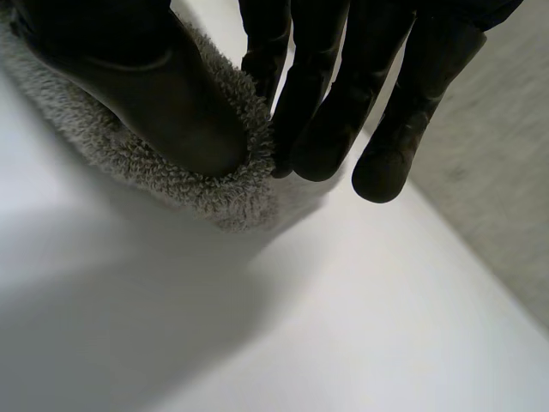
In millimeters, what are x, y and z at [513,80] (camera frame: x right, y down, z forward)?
(394, -200, 545)

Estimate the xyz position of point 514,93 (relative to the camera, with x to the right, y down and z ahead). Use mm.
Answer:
(396, -179, 546)

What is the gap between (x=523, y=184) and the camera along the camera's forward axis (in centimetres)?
54.9

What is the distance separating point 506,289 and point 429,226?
199 millimetres

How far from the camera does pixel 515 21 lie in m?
0.537

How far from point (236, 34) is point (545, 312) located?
0.676 m

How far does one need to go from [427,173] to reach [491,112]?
142 mm

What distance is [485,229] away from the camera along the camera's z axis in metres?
0.584

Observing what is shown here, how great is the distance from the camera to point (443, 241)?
52.1 cm

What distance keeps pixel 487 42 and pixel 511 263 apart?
0.373 metres

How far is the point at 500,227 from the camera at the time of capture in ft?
1.876

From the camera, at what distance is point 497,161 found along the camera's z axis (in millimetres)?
567

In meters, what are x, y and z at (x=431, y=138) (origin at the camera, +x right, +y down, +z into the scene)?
(0.295, -0.119, 0.622)

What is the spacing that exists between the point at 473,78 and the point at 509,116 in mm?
87

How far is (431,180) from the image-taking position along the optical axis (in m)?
0.628

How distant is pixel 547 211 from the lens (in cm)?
53.4

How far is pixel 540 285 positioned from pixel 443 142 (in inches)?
11.15

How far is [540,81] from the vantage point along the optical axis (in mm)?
525
